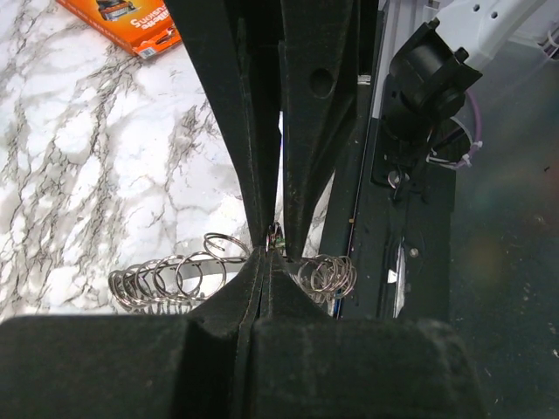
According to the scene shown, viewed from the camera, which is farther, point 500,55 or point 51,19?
point 500,55

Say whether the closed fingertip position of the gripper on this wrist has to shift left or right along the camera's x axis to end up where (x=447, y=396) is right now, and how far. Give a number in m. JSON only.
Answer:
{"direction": "right", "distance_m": 0.020}

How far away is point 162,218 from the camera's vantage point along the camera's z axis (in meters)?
0.399

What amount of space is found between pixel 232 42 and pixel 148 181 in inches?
13.41

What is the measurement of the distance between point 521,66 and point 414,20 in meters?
0.197

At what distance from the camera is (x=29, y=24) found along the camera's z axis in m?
0.497

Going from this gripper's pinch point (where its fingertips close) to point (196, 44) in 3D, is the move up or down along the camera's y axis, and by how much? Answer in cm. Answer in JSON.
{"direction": "up", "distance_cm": 7.4}

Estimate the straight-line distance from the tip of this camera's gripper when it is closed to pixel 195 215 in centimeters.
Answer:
27.3

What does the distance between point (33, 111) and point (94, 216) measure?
7.08 inches

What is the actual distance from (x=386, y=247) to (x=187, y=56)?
39.4 centimetres

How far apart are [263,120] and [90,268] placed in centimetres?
32.0

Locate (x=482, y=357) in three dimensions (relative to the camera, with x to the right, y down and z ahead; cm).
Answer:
(22.1, 15.8, 37.2)

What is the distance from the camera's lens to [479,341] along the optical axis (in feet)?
1.244

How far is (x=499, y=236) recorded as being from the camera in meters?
0.436

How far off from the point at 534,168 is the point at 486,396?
32.7cm

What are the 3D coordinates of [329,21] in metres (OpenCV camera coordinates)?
(0.014, -0.056, 0.098)

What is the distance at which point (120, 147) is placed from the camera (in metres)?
0.431

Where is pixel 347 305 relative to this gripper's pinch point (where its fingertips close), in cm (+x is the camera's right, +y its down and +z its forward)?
(8.0, 8.4, 23.4)

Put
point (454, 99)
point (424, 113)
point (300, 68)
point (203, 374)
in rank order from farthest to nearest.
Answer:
point (424, 113), point (454, 99), point (300, 68), point (203, 374)

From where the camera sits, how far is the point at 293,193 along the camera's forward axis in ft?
0.447

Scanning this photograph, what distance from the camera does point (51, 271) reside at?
1.183ft

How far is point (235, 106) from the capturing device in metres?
0.124

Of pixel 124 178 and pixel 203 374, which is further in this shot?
pixel 124 178

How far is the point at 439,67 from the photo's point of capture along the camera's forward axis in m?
0.352

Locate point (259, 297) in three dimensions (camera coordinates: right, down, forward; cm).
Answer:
(-0.6, 2.2, 9.2)

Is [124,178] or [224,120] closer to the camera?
[224,120]

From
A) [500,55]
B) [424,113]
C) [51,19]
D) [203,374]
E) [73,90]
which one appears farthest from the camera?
[500,55]
